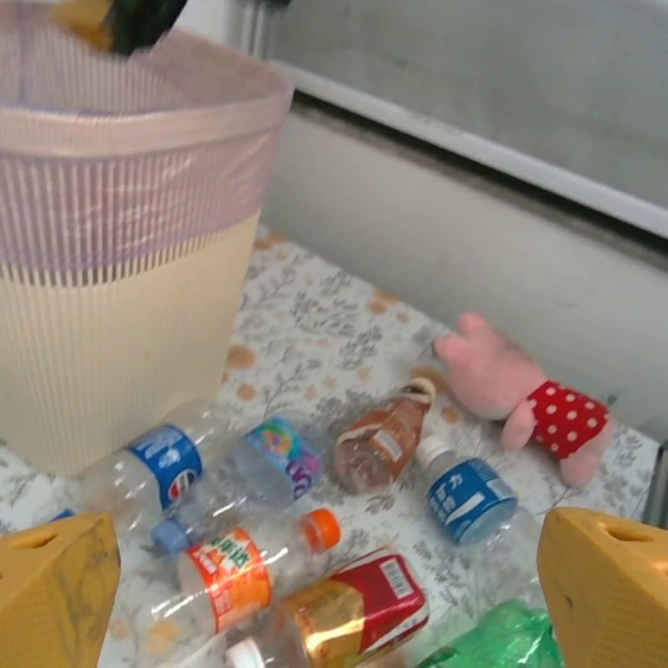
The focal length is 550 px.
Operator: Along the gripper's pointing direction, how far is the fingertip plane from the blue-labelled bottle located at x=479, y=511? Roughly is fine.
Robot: Around 26 centimeters.
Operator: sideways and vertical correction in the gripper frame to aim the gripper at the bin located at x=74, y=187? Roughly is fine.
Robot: Left: 13 centimeters; up: 2 centimeters.
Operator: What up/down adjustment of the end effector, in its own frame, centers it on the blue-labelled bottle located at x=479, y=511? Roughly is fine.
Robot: Down: 24 centimeters.
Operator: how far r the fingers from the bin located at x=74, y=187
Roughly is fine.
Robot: Around 25 centimeters.
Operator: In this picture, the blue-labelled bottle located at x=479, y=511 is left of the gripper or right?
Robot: Right.
